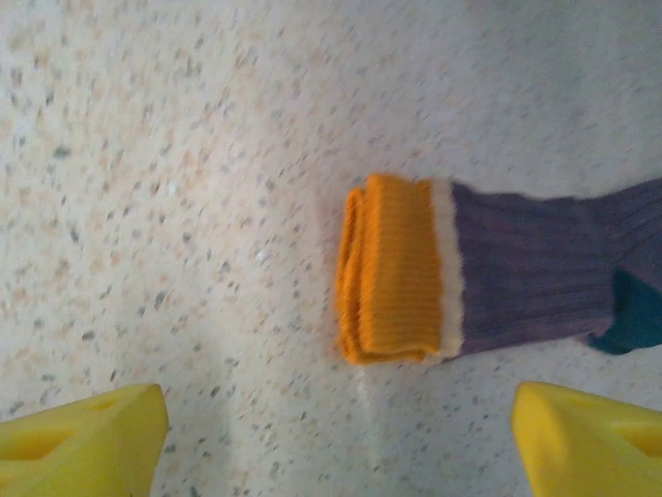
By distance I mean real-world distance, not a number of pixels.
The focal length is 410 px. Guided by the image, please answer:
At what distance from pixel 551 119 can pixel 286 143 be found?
0.18 meters

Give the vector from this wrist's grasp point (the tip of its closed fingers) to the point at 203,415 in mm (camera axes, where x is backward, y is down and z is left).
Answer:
(-50, 23, 47)

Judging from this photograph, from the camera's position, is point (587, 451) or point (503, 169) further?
point (503, 169)

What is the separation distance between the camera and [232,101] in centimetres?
16.4

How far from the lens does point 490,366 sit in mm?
203

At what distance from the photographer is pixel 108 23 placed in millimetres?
147

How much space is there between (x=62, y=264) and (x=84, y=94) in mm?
60

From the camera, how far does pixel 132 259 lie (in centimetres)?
14.0

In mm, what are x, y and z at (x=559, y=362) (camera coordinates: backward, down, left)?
(-224, 62, -127)

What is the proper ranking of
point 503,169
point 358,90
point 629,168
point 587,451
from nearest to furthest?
point 587,451 < point 358,90 < point 503,169 < point 629,168

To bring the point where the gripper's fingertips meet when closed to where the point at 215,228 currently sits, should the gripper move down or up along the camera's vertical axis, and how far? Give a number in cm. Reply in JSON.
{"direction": "up", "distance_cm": 4.4}

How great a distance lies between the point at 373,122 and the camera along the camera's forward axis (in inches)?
7.59

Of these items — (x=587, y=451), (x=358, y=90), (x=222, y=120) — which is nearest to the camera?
(x=587, y=451)

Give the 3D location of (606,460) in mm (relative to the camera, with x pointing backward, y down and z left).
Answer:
(-62, 32, -42)

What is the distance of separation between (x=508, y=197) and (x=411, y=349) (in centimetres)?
10.3

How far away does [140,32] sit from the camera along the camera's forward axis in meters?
0.15

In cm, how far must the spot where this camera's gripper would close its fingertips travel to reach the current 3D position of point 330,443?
8.0

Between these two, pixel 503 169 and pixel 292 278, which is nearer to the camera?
pixel 292 278

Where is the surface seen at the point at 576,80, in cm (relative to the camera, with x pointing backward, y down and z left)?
(-27.0, -11.6, -16.5)

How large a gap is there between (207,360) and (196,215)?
5.3cm

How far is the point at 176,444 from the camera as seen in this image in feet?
0.45

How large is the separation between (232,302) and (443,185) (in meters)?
0.11

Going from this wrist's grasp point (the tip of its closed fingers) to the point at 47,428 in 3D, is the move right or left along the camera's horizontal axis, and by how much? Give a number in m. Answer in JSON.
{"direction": "left", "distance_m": 0.052}

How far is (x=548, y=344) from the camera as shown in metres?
0.22

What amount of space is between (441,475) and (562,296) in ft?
0.36

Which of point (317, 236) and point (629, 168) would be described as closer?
point (317, 236)

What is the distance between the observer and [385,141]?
194 millimetres
